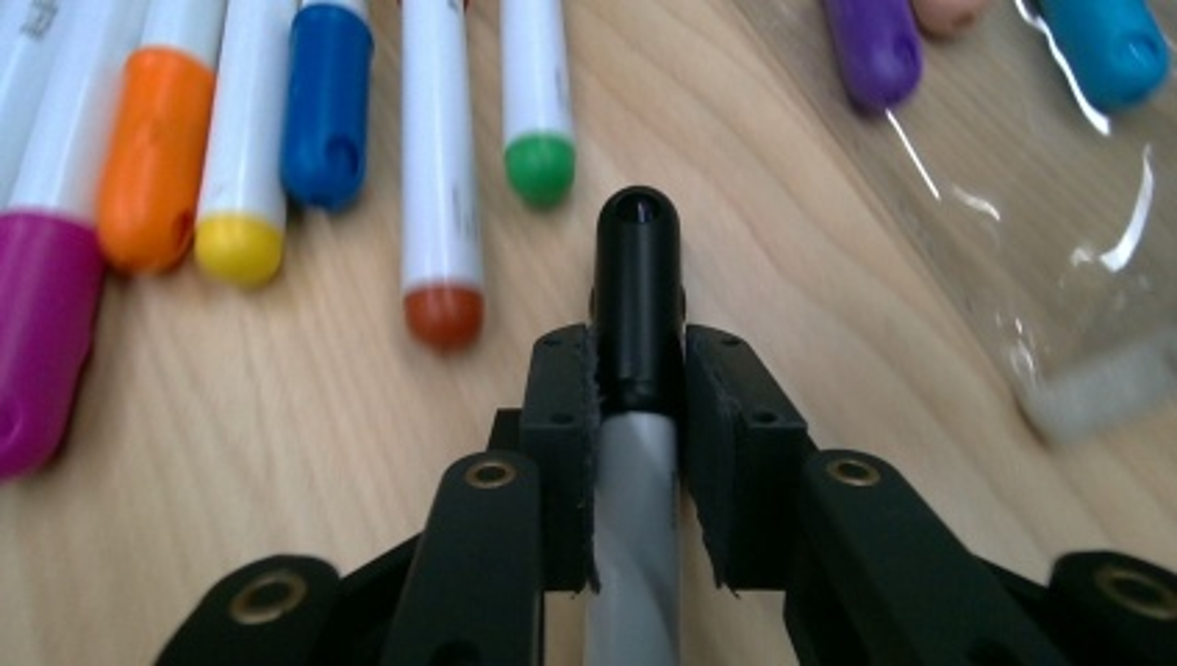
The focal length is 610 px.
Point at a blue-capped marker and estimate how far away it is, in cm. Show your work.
Location: (326, 131)
Edges: (289, 102), (364, 106)
Size in the image = sqrt((364 - 289)**2 + (106 - 102)**2) = 75 px
Physical size ~ 1.5 cm
Depth = focal length * physical size / size in the image = 610 * 1.5 / 75 = 12.2 cm
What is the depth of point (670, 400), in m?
0.09
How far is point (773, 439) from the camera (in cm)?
6.9
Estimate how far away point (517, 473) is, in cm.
6.6
